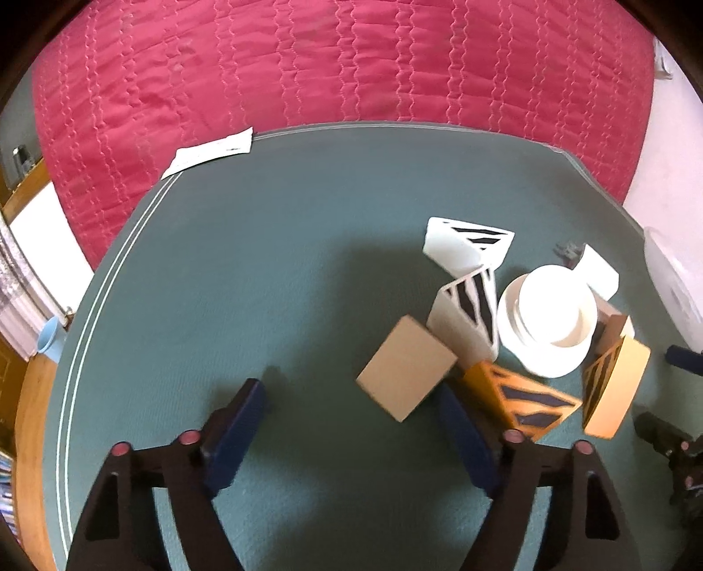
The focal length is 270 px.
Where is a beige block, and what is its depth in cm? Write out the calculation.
Location: (411, 361)
Edges: (379, 347), (430, 391)
Apparent span = √((430 - 379)² + (391 - 347)²) = 67 px
Actual span ≈ 3.0 cm
Distance from the camera = focal length × actual span / apparent span = 270 × 3.0 / 67 = 12.1 cm
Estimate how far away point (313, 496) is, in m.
0.097
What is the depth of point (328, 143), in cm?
31.9
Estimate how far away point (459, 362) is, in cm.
12.6
